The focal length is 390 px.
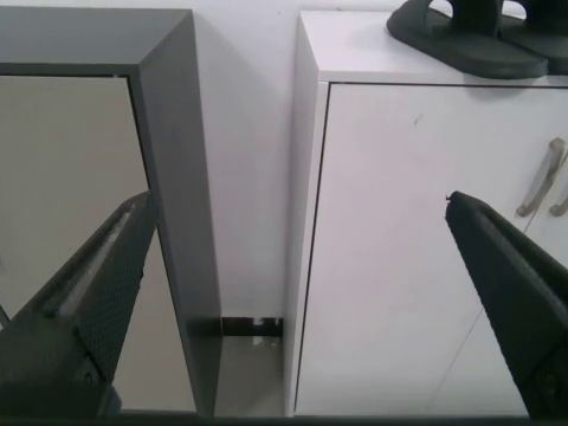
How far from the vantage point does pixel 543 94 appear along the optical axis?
34.1 centimetres

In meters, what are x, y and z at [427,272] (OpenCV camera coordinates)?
(0.171, 0.072, 0.470)

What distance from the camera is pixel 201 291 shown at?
2.093 feet

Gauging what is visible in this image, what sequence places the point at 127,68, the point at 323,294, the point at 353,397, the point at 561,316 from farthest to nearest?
1. the point at 353,397
2. the point at 323,294
3. the point at 127,68
4. the point at 561,316

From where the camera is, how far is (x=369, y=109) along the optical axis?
340mm

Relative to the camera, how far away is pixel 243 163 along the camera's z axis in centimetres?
66.7

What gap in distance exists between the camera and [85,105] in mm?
327

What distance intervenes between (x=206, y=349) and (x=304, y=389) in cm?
18.7

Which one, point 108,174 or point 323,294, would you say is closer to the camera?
point 108,174

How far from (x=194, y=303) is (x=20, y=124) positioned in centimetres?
32.8

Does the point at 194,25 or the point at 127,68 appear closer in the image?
the point at 127,68

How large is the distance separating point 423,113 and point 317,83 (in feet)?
0.321

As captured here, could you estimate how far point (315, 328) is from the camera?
0.528 metres

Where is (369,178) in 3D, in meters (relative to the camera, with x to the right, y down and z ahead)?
(0.083, -0.034, 0.384)

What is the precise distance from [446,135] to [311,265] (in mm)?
201

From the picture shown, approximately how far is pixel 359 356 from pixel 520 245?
1.697 feet

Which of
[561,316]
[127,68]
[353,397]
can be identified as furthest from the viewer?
[353,397]

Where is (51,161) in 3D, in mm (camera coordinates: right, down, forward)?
(-218, -48, 359)

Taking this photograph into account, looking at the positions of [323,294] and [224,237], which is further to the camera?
[224,237]

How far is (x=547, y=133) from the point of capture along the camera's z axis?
36.5 centimetres

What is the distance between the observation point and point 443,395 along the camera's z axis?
661mm

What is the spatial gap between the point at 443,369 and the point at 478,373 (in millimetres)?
66

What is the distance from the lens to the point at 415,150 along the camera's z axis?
36.8cm
